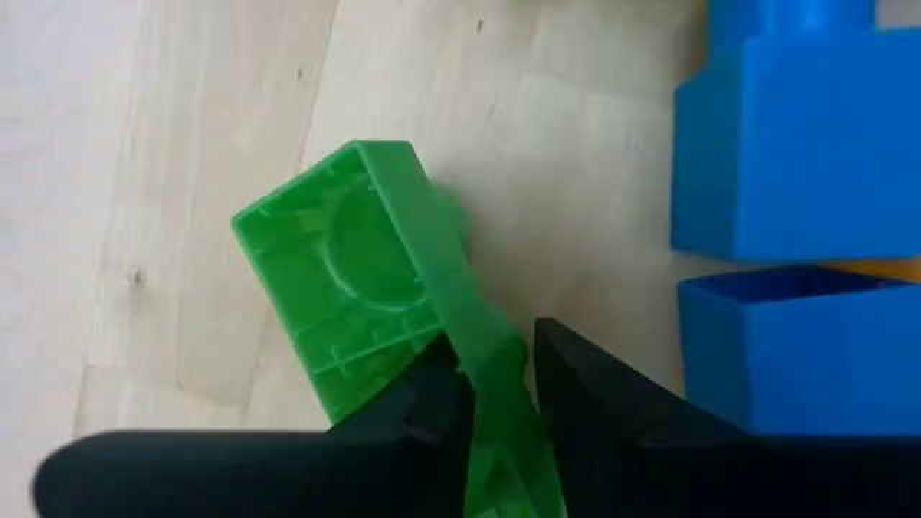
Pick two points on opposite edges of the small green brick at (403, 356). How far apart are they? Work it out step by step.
True size ≈ 3.7 cm
Edges: (321, 399), (496, 310)
Apparent size = √((496 - 321)² + (399 - 310)²) = 196 px
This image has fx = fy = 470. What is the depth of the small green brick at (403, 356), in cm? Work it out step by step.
Depth = focal length · true size / apparent size = 470 · 3.7 / 196 = 8.9 cm
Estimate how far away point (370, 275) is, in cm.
9.2
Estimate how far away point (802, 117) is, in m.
0.07
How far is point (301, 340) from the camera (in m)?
0.09
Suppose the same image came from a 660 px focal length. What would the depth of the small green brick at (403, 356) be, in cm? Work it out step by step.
Depth = focal length · true size / apparent size = 660 · 3.7 / 196 = 12.5 cm
